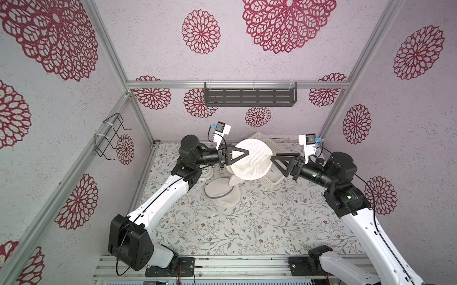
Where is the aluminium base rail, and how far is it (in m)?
(261, 268), 0.764 m
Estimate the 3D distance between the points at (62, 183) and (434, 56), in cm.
129.7
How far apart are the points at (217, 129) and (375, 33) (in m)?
0.832
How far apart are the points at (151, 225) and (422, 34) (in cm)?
106.9
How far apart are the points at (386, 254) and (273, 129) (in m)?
0.947
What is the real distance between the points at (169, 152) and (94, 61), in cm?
60.0
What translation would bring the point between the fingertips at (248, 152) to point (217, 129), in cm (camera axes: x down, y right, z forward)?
-7.6, -10.5, -3.6
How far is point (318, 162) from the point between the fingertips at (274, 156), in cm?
14.1
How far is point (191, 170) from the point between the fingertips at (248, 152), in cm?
20.1
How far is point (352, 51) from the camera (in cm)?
85.3
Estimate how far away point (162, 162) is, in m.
1.121
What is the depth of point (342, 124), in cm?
104.8
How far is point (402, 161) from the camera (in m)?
0.692
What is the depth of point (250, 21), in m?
0.759
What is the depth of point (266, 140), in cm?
115.8
